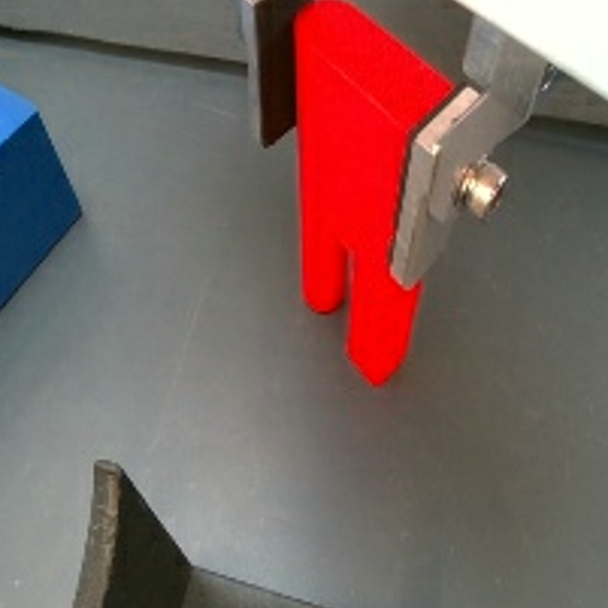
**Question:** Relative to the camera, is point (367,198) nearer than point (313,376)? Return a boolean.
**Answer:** true

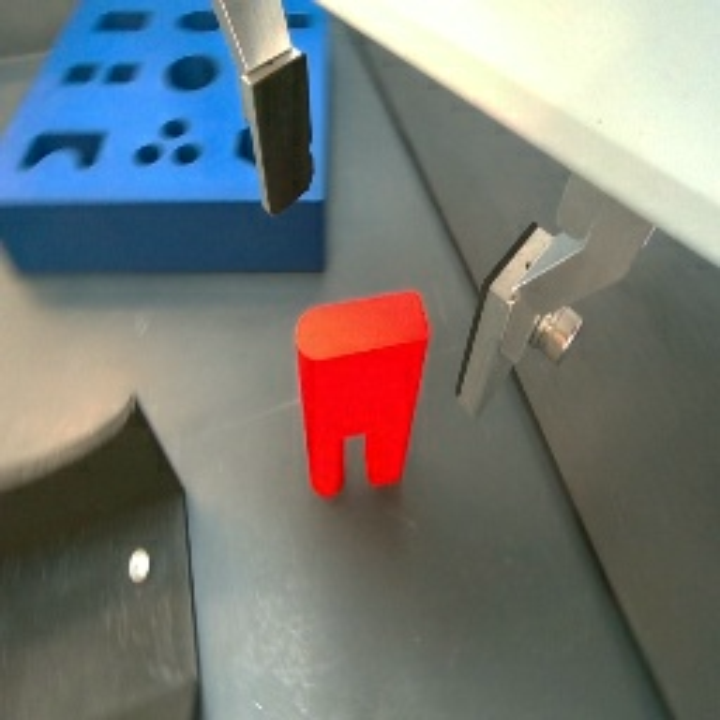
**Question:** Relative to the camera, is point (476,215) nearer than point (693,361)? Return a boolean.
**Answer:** false

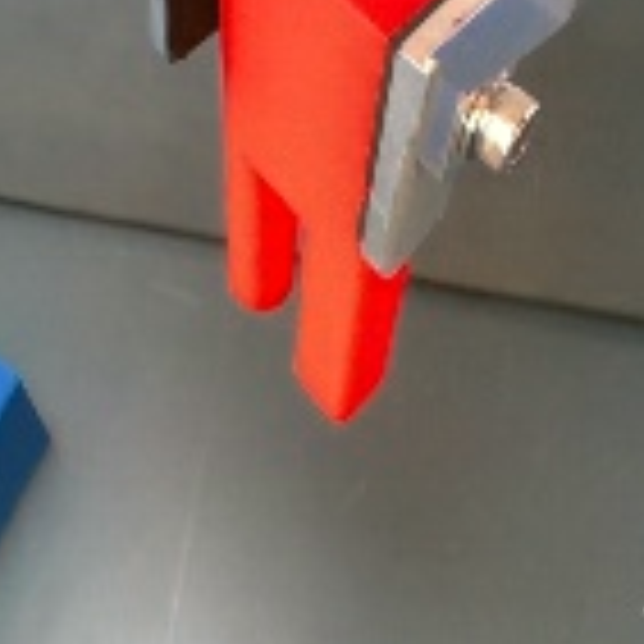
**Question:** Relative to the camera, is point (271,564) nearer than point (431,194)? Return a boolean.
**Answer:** false

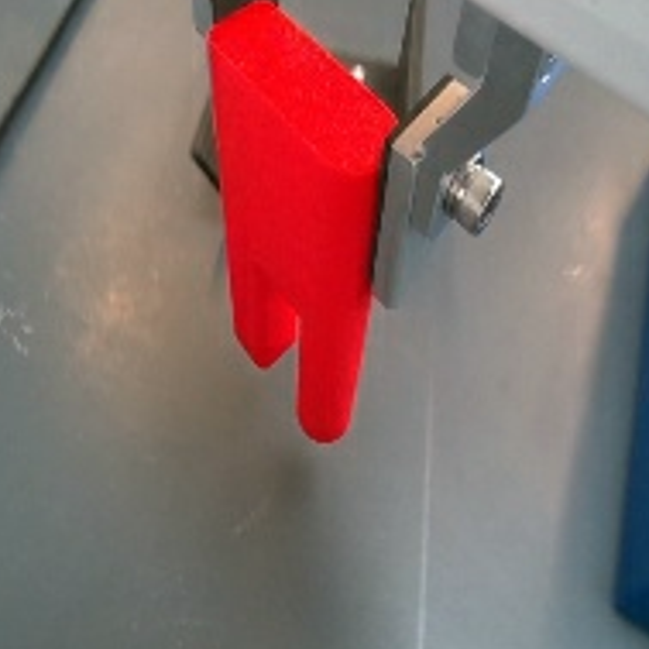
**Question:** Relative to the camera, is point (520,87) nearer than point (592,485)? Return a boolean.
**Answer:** true

